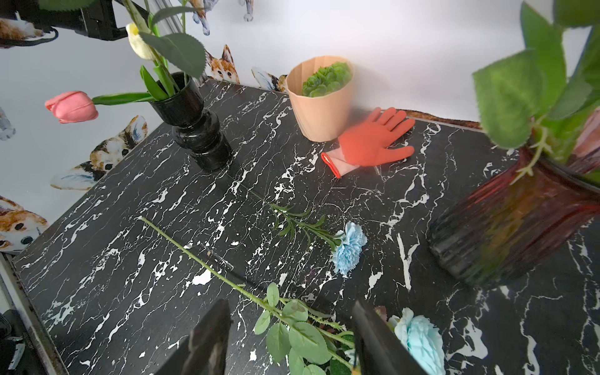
Estimate the left/right move needed to align the gripper with the aqua bloom at (x=347, y=255). Use a full sentence.
The side-to-side move that centers the gripper on the aqua bloom at (x=347, y=255) is 3.0in to the right.

Along the approach direction, how far is the aqua bloom at (x=347, y=255) past the fingertips? Use a full sentence.
The remaining forward travel before the fingers are even with the aqua bloom at (x=347, y=255) is 6.5in.

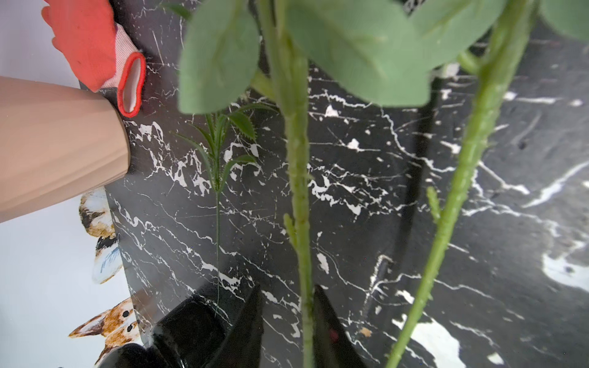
Estimate the left/right move needed to align the gripper with the red glove. Use a full sentence.
The side-to-side move that centers the gripper on the red glove is 7.1in to the left.

Along the approach direction, how far is the tan pot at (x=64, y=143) past the fingertips? Use a full sentence.
The remaining forward travel before the fingers are even with the tan pot is 5.3in.

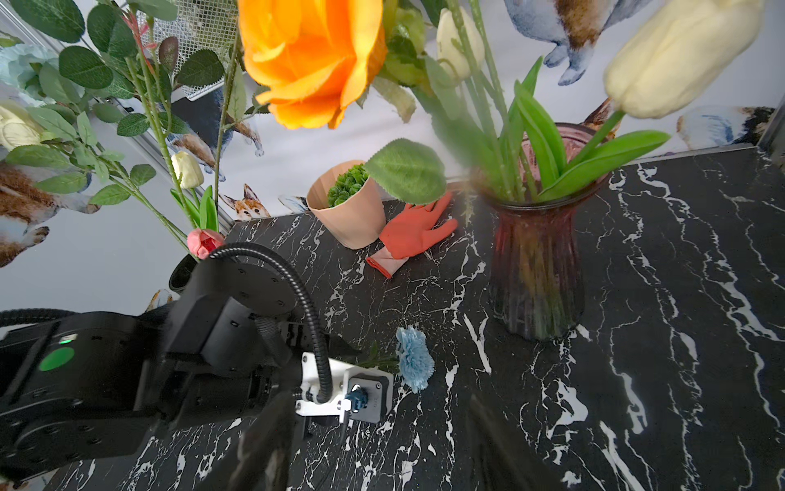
Estimate the left/right move needed to align the gripper with the small blue frilly bloom at (x=415, y=363). Use a full sentence.
The side-to-side move that centers the gripper on the small blue frilly bloom at (x=415, y=363) is 1.5in to the right.

Along the approach direction, how far is the small blue frilly bloom at (x=415, y=363) past the fingertips? Use a full sentence.
The remaining forward travel before the fingers are even with the small blue frilly bloom at (x=415, y=363) is 6.9in.

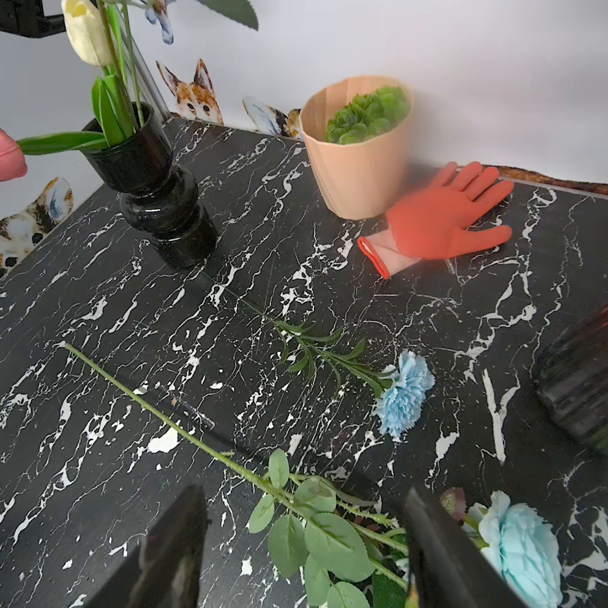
Estimate the left/right move needed to align the gripper with the aqua bloom at (x=399, y=404). Use a full sentence.
The side-to-side move that centers the gripper on the aqua bloom at (x=399, y=404) is 3.0in to the right.

Along the approach direction, how far is the aqua bloom at (x=399, y=404) past the fingertips? Use a full sentence.
The remaining forward travel before the fingers are even with the aqua bloom at (x=399, y=404) is 6.4in.

